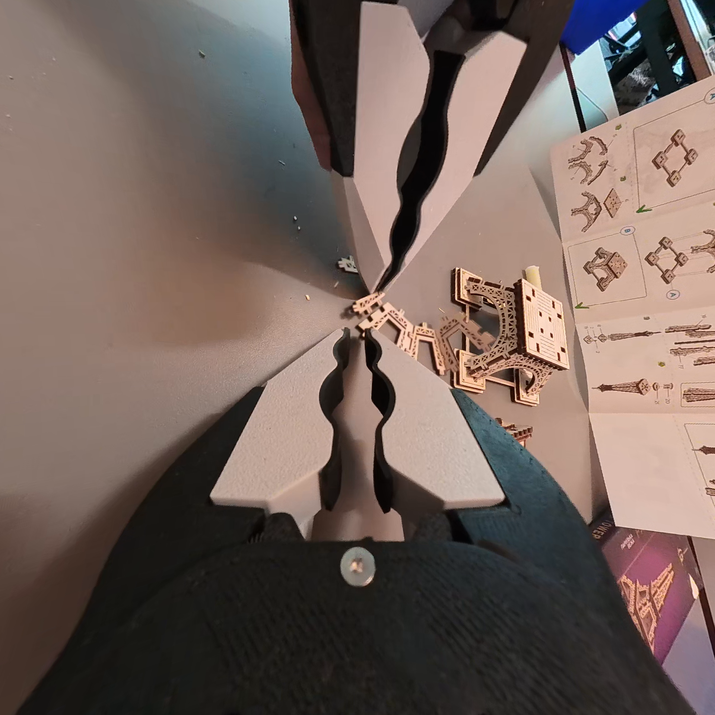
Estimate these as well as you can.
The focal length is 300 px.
> How far away from the viewer does the spot at (359, 77) sit?
A: 18.4 centimetres
B: 8.7 centimetres
B
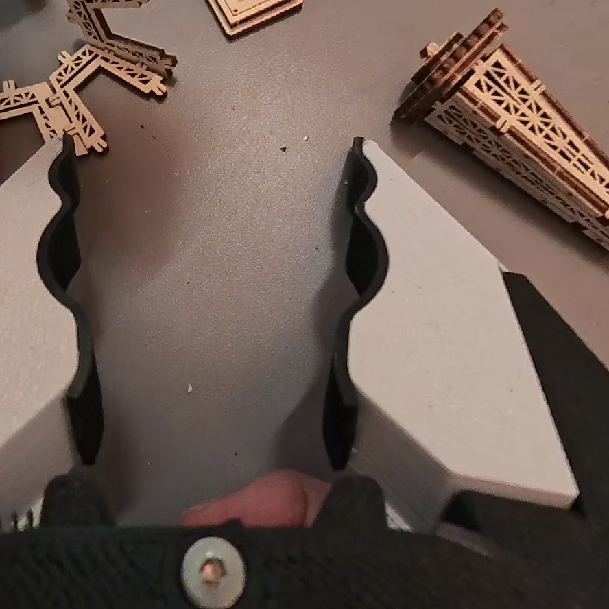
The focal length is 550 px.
> How far away from the viewer does the spot at (455, 408) sit?
A: 3.8 centimetres
B: 0.9 centimetres
C: 1.9 centimetres
D: 7.6 centimetres
D
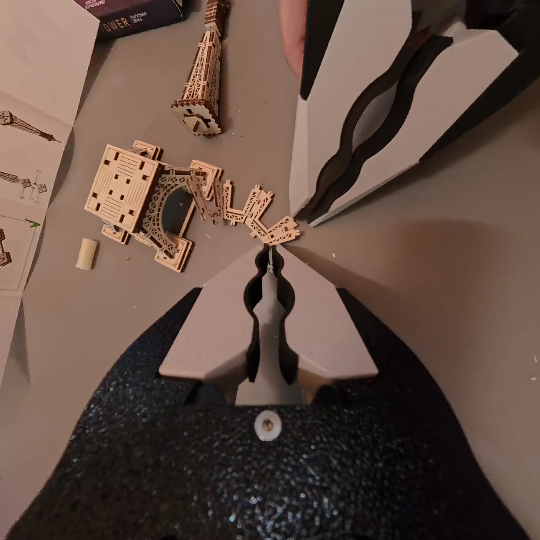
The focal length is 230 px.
> How far away from the viewer does the spot at (179, 82) sit?
A: 18.1 centimetres
B: 39.2 centimetres
C: 84.9 centimetres
A
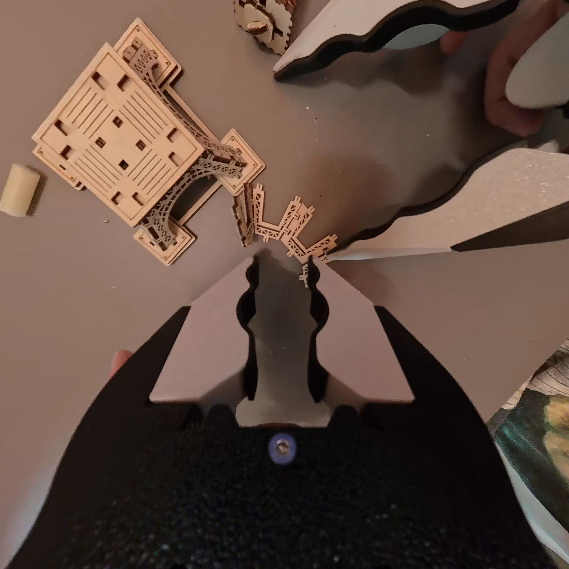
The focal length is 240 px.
> How far away from the viewer does the spot at (419, 311) sit?
A: 12.1 centimetres
B: 17.9 centimetres
C: 38.9 centimetres
D: 26.4 centimetres
B
